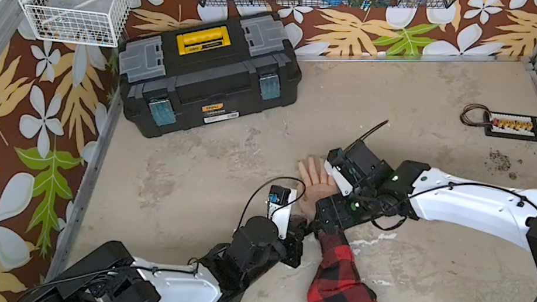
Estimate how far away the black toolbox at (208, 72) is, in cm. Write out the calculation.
Edge pixels: (198, 23), (218, 120)
Physical size ≈ 24.3 cm
Size in pixels = √((218 − 198)² + (120 − 23)²) = 99 px
Focal length ≈ 430 px
Depth = focal length × physical size / size in pixels = 430 × 24.3 / 99 = 105.5 cm
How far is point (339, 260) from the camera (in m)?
0.81
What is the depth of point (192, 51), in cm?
100.1
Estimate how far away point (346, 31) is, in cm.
120.5
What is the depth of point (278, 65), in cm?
99.1
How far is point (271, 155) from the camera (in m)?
1.04
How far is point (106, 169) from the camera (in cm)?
101.5
